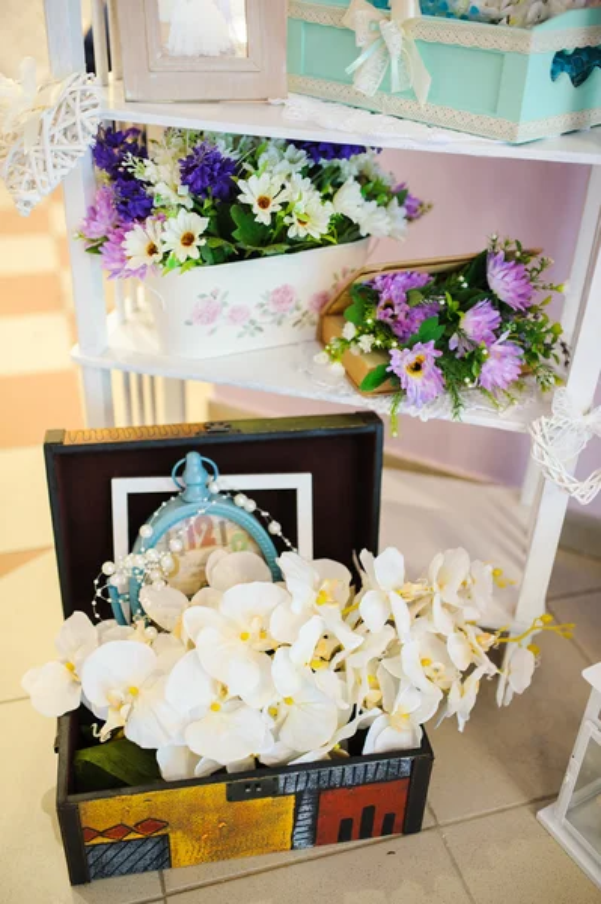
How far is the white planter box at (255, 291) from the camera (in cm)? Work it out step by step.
Edges: (144, 294), (365, 260)
Real span ≈ 34.4 cm
Apparent span = √((365 − 144)² + (294 − 260)²) = 224 px
Focal length ≈ 860 px
Distance = focal length × real span ÷ apparent span = 860 × 34.4 ÷ 224 = 132.1 cm
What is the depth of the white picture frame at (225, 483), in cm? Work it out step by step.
Edges: (111, 517), (313, 514)
Real span ≈ 30.2 cm
Apparent span = √((313 − 111)² + (517 − 514)²) = 202 px
Distance = focal length × real span ÷ apparent span = 860 × 30.2 ÷ 202 = 128.6 cm
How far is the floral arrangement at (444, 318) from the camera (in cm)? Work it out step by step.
Edges: (325, 351), (561, 290)
Real span ≈ 35.3 cm
Apparent span = √((561 − 325)² + (351 − 290)²) = 244 px
Distance = focal length × real span ÷ apparent span = 860 × 35.3 ÷ 244 = 124.4 cm
